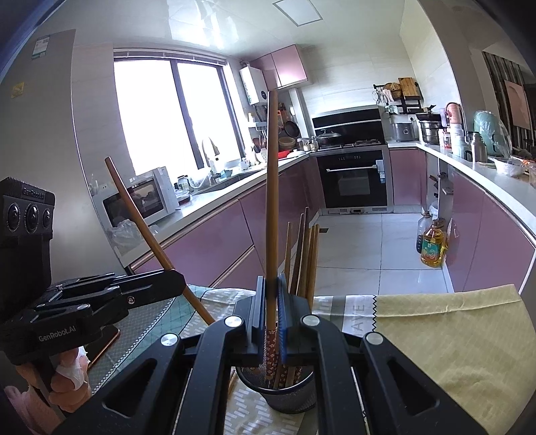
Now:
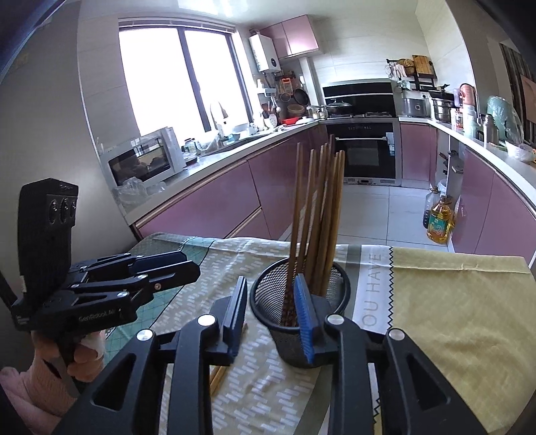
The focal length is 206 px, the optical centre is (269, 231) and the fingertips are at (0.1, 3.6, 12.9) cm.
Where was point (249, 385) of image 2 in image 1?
[240, 427]
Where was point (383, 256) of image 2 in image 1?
[367, 306]
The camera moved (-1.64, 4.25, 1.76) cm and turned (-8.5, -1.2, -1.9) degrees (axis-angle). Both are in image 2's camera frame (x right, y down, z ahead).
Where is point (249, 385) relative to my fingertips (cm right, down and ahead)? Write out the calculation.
In image 1: (240, 427)
Lens distortion: too large to triangulate
Depth by eye ≈ 18.2 cm
Right of the camera ≈ -2.2 cm
Down from the camera ≈ 17.1 cm
Offset = (right, down, depth) - fingertips = (-2.2, 17.1, 18.2) - (0.1, 3.6, 12.9) = (-2.3, 13.5, 5.3) cm
Would closing now pinch that exact spot? no
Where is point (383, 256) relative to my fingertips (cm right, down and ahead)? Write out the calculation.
In image 1: (367, 306)
Lens distortion: too large to triangulate
Depth by eye ≈ 27.9 cm
Right of the camera ≈ 17.5 cm
Down from the camera ≈ 3.7 cm
Offset = (right, down, depth) - fingertips = (17.5, 3.7, 27.9) - (0.1, 3.6, 12.9) = (17.4, 0.1, 15.0) cm
Would closing now pinch that exact spot? no
